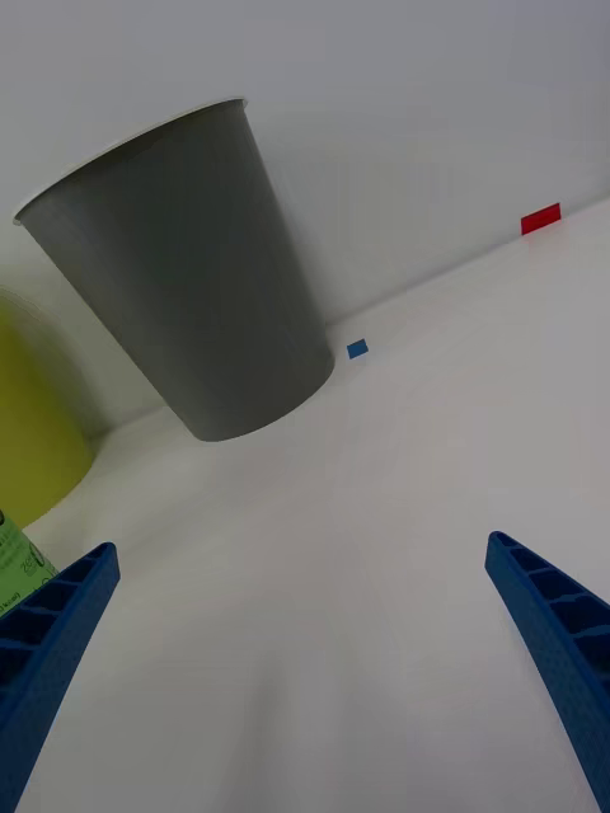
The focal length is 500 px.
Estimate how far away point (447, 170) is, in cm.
52.0
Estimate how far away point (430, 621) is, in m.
0.195
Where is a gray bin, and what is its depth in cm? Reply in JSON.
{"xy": [191, 280], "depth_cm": 36.4}
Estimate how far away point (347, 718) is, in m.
0.176
